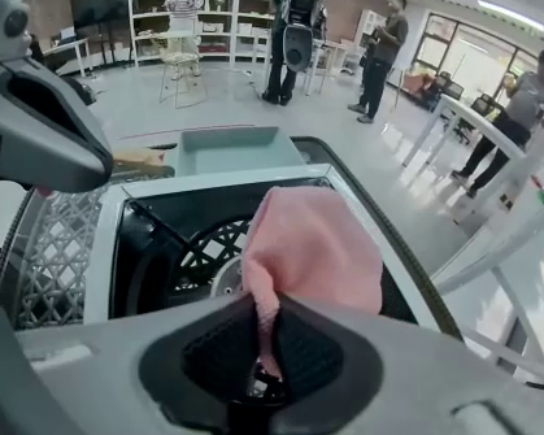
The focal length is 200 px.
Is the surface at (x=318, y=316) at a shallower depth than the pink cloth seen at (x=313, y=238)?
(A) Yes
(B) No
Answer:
A
